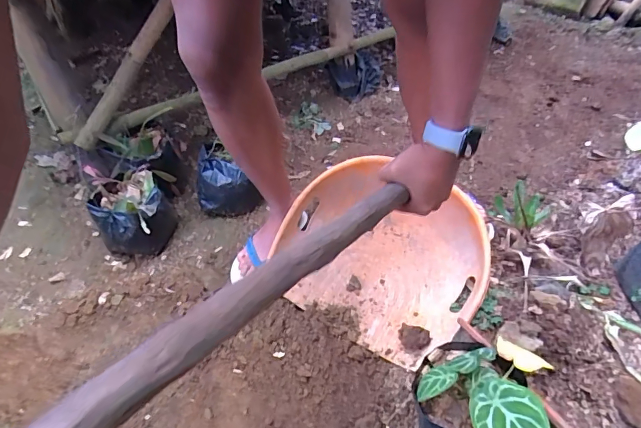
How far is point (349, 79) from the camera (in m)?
1.32
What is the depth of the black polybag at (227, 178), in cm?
98.7
